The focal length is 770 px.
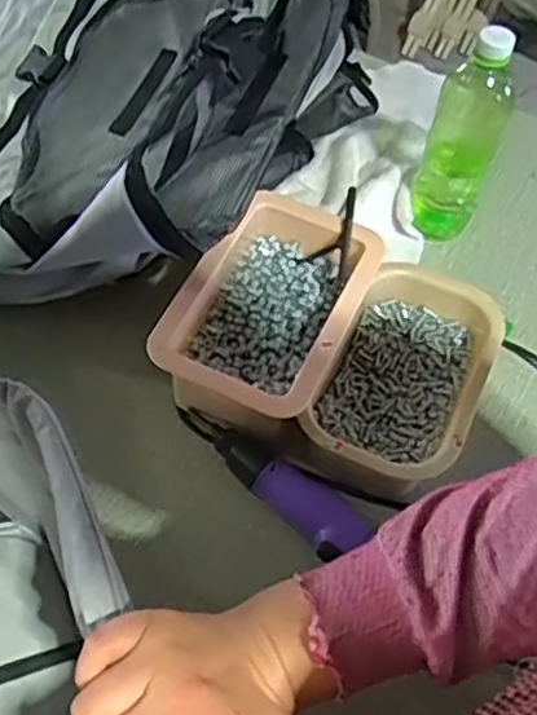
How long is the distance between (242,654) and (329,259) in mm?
409

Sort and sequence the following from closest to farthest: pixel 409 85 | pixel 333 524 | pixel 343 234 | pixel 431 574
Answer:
pixel 431 574 < pixel 333 524 < pixel 343 234 < pixel 409 85

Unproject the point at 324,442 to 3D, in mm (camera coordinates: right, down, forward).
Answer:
(42, 66, 585)

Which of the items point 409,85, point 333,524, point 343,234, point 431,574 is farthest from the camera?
point 409,85

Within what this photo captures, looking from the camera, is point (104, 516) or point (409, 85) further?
point (409, 85)

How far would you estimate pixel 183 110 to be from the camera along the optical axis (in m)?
0.62

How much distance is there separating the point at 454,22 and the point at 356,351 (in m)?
2.01

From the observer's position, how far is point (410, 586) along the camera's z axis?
357 mm

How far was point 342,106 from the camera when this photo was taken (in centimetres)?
89.5

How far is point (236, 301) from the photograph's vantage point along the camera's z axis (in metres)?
0.69

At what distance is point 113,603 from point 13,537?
0.847 feet

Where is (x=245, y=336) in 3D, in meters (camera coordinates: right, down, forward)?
(-0.021, -0.018, 0.684)

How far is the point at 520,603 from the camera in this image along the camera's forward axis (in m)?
0.34

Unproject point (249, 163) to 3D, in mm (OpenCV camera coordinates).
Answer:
(-17, -158, 640)

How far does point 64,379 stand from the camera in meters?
0.72

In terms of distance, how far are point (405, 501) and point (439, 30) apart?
6.905ft

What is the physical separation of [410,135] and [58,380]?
1.559 feet

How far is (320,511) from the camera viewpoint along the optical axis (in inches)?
23.59

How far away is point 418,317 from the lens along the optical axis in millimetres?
701

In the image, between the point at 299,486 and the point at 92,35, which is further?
the point at 92,35

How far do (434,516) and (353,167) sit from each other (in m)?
0.56

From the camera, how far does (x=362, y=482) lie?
64.6cm
